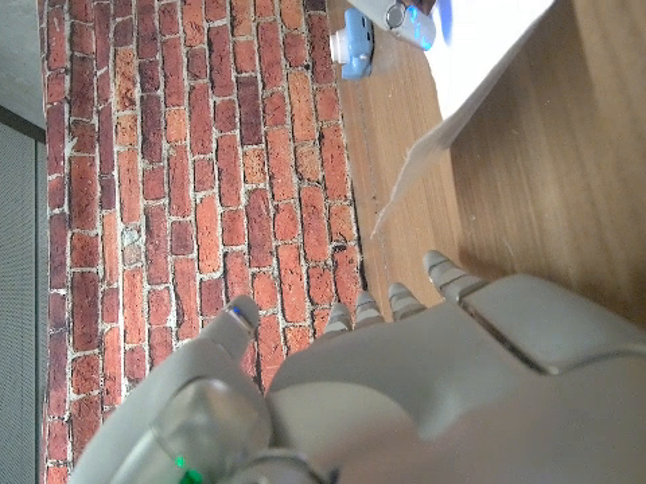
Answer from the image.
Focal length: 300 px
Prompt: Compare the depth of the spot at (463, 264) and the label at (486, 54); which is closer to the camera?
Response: The label at (486, 54).

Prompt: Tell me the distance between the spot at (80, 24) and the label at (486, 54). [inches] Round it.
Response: About 47 inches.

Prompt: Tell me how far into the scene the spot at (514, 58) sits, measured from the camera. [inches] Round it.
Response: About 5 inches.

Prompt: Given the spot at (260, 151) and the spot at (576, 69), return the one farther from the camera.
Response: The spot at (260, 151).

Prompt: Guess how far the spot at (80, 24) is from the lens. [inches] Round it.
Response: About 34 inches.

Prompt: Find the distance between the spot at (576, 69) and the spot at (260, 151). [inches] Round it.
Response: About 29 inches.

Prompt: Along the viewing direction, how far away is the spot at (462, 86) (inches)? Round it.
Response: About 7 inches.

